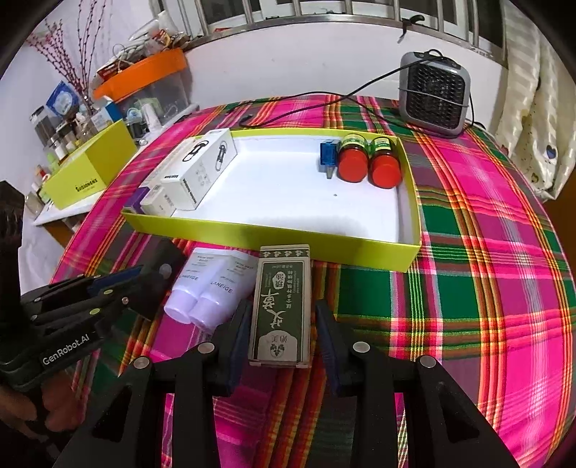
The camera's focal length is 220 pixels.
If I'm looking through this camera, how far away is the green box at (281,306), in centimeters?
Close to 11.3 centimeters.
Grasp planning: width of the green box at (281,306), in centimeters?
Probably around 3.0 centimeters.
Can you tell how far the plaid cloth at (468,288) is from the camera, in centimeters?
12.8 centimeters.
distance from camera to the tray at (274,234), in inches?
The depth is 5.9 inches.
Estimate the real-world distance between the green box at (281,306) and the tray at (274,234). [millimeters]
Close to 54 millimeters.
